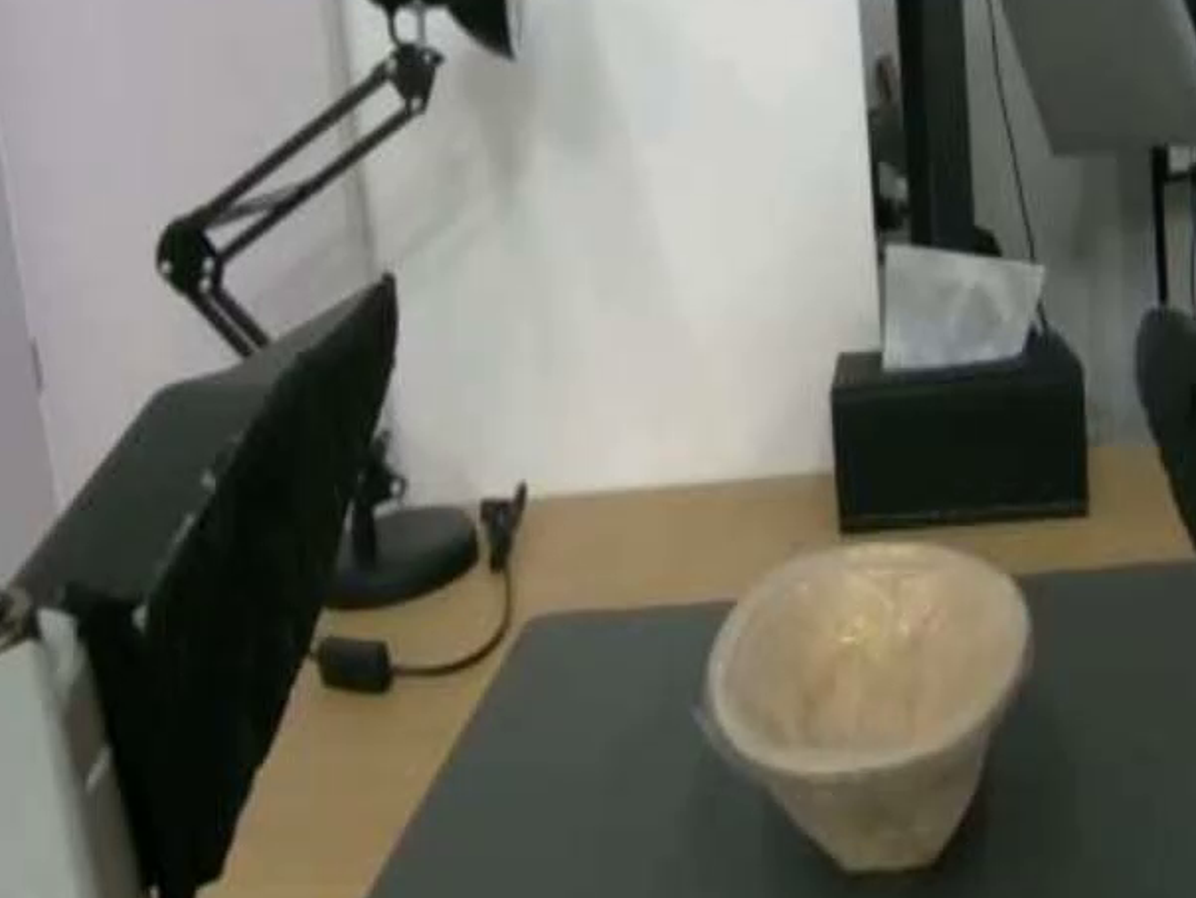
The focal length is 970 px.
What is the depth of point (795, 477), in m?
0.97
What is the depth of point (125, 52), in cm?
102.3
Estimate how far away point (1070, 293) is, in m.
3.04
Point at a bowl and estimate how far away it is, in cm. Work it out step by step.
Pixel: (866, 701)
Opposite edges: (717, 635), (988, 745)
Size in pixels = sqrt((988 - 717)^2 + (745 - 635)^2) = 292 px
Actual size ≈ 14.4 cm
Depth = focal length * actual size / size in pixels = 970 * 14.4 / 292 = 47.8 cm
